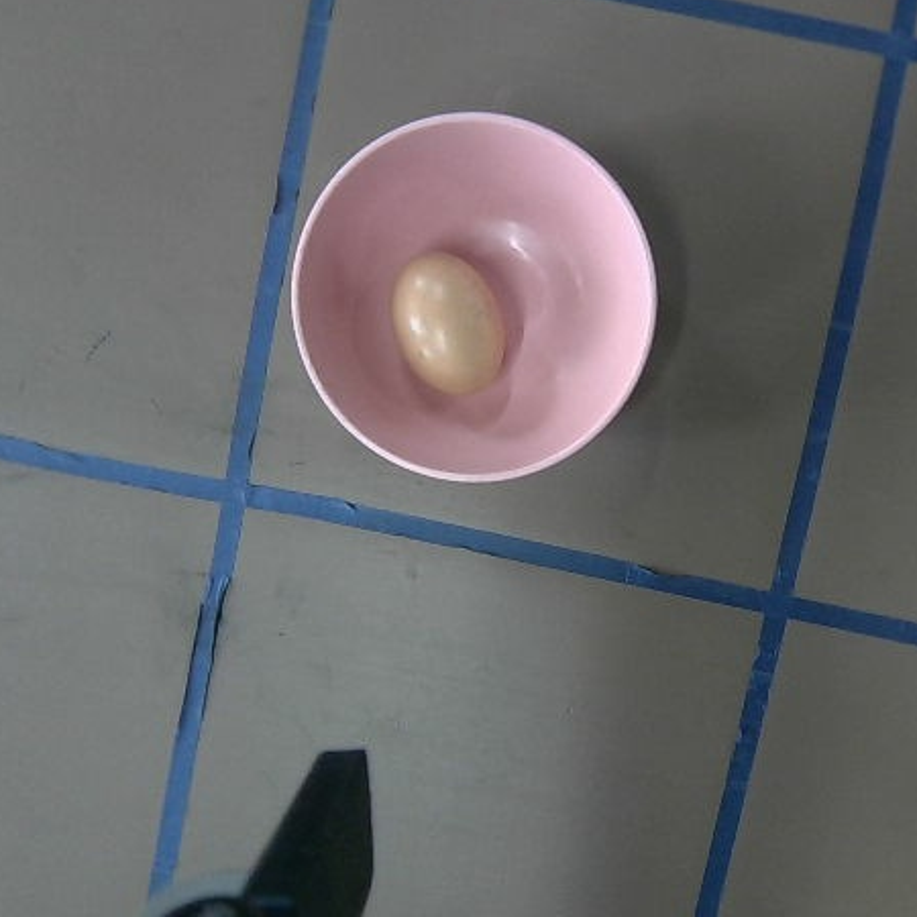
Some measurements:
Q: Quick check: is the hand left or right of the egg in the frame?
A: right
Q: Looking at this wrist camera image, in which direction, left or right, would the pink bowl @ (498, 192) have to be shifted to sit in line with the gripper?
A: right
